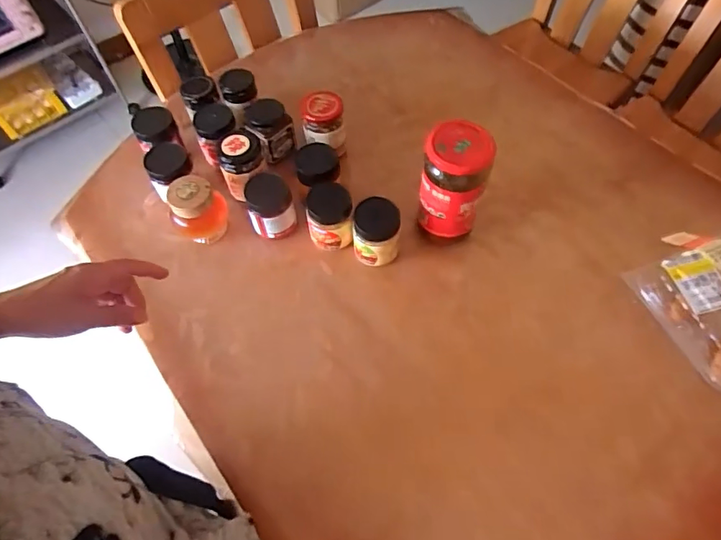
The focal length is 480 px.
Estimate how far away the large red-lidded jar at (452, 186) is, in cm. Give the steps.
Edges: (463, 120), (450, 238)
Physical size ≈ 16.1 cm
Size in pixels = √((463 − 450)² + (238 − 120)²) = 119 px
Depth = focal length × physical size / size in pixels = 480 × 16.1 / 119 = 64.9 cm
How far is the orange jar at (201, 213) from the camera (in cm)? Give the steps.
Edges: (197, 175), (197, 242)
Physical size ≈ 10.1 cm
Size in pixels = 242 − 175 = 67 px
Depth = focal length × physical size / size in pixels = 480 × 10.1 / 67 = 72.4 cm
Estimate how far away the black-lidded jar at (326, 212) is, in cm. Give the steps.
Edges: (329, 182), (328, 250)
Physical size ≈ 10.1 cm
Size in pixels = √((329 − 328)² + (250 − 182)²) = 68 px
Depth = focal length × physical size / size in pixels = 480 × 10.1 / 68 = 71.3 cm
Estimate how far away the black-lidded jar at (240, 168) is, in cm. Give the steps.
Edges: (242, 129), (241, 202)
Physical size ≈ 11.2 cm
Size in pixels = √((242 − 241)² + (202 − 129)²) = 73 px
Depth = focal length × physical size / size in pixels = 480 × 11.2 / 73 = 73.6 cm
